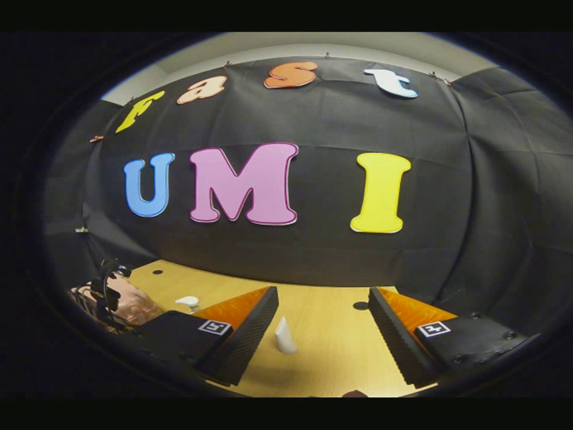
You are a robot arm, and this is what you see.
From the viewpoint of this photo, the surface at (x=283, y=194) is 21.0 inches away.
From the surface at (x=335, y=150) to the surface at (x=283, y=194) it is 8.3 inches.
The surface at (x=289, y=200) is at a depth of 21.1 inches.
The nearer to the camera, of the surface at (x=237, y=269) and the surface at (x=342, y=214), is the surface at (x=342, y=214).
